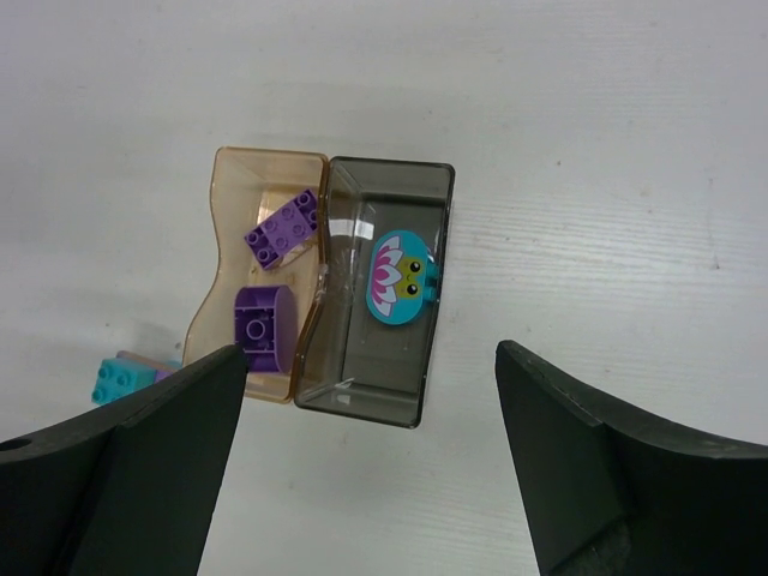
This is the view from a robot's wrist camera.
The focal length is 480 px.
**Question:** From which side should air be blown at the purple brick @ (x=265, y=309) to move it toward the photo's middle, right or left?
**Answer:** left

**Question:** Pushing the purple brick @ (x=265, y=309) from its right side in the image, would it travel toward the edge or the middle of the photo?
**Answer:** the edge

